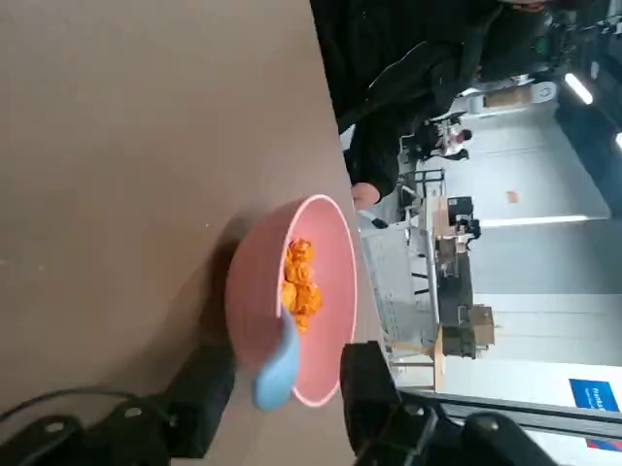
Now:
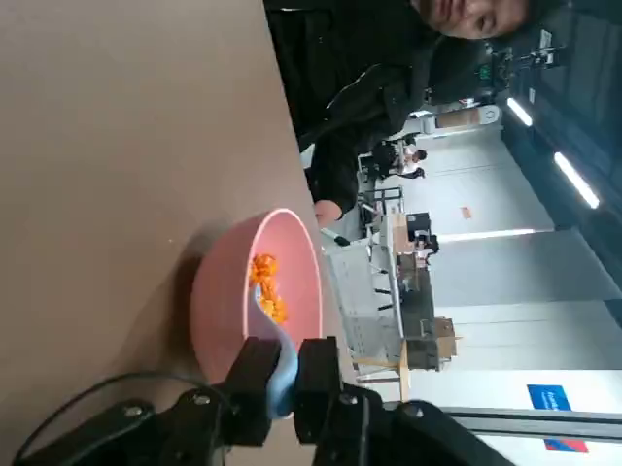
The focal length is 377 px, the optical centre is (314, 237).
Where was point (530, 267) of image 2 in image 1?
[579, 256]
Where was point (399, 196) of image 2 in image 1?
[441, 178]
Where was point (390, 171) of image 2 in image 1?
[432, 152]
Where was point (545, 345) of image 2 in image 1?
[592, 339]
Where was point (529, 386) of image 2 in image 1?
[571, 381]
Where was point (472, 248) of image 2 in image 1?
[517, 234]
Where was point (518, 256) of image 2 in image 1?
[567, 244]
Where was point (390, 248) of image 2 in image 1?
[429, 232]
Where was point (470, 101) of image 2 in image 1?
[524, 78]
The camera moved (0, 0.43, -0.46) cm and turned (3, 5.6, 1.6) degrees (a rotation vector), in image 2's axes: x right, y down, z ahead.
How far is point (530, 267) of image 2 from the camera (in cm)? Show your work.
Same point in image 1: (579, 256)
Lens distortion: small
Without the rotation = (579, 256) rotated by (-3, -5.6, -1.6) degrees = (529, 268)
Disparity in x = 529 - 530 = -1 px, too small to triangulate
Depth by eye ~ 563.6 cm
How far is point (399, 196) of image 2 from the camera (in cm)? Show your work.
Same point in image 1: (441, 178)
Lens distortion: small
Without the rotation = (441, 178) rotated by (-3, -5.6, -1.6) degrees = (399, 197)
Disparity in y = 197 - 196 = 1 px, too small to triangulate
Depth by eye ~ 666.7 cm
